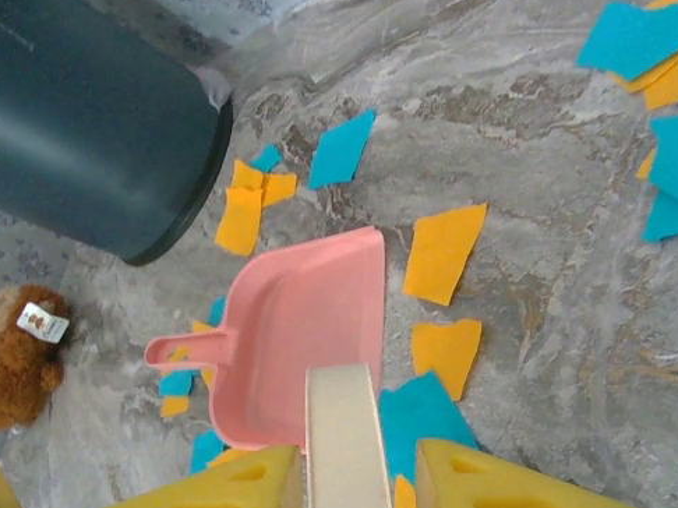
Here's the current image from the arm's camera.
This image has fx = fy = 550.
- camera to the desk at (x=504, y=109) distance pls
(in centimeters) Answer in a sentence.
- That's 33.1 cm.
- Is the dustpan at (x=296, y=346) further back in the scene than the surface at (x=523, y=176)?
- yes
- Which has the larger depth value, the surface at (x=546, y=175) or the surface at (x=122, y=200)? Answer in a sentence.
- The more distant is the surface at (x=122, y=200).
